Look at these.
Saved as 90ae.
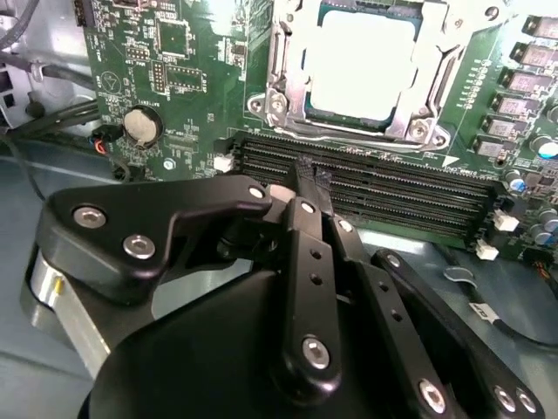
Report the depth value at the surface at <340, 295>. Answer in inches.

3.8 in

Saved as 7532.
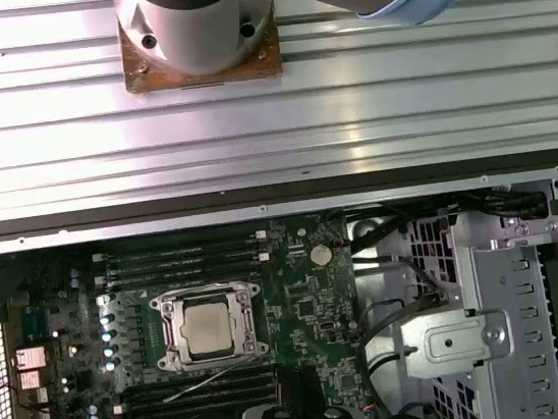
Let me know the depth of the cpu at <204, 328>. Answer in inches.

14.2 in

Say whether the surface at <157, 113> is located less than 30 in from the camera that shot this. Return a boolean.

True

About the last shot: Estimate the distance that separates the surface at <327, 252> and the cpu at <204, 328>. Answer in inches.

5.2 in

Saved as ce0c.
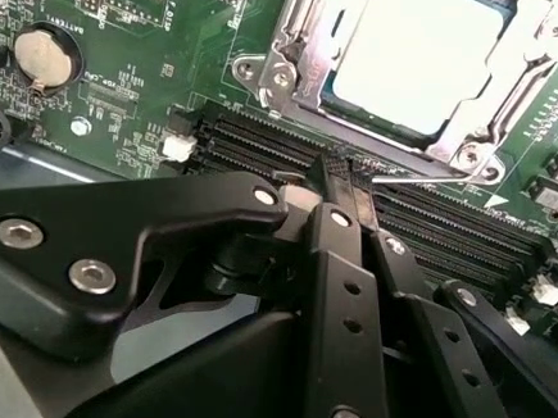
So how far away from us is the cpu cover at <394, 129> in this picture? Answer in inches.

6.8 in

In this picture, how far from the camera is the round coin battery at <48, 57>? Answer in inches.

6.9 in

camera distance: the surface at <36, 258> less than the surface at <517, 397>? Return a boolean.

True

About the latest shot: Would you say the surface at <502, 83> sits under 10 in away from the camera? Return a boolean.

True

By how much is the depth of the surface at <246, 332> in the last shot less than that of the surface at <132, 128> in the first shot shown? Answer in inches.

4.6 in

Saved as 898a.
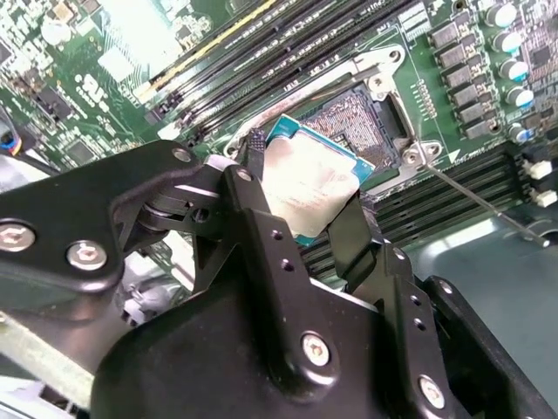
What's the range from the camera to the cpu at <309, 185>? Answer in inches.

5.7 in

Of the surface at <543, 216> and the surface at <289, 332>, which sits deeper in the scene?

The surface at <543, 216>

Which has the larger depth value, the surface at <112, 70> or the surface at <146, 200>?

The surface at <112, 70>

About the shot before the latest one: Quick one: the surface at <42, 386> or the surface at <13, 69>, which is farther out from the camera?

The surface at <13, 69>

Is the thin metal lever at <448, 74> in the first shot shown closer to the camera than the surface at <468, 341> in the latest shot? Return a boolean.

False

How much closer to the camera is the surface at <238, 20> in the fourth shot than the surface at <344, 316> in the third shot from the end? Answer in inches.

8.9 in

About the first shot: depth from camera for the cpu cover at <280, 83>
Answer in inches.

6.6 in

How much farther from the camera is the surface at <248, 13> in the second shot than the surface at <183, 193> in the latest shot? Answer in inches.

8.0 in

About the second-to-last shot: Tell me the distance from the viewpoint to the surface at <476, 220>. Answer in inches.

7.5 in

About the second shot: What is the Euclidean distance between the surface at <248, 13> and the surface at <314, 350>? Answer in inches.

11.5 in

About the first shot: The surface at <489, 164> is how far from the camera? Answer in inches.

6.7 in

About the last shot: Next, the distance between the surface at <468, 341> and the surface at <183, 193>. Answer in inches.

3.5 in

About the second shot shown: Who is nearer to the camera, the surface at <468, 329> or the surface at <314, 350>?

The surface at <468, 329>

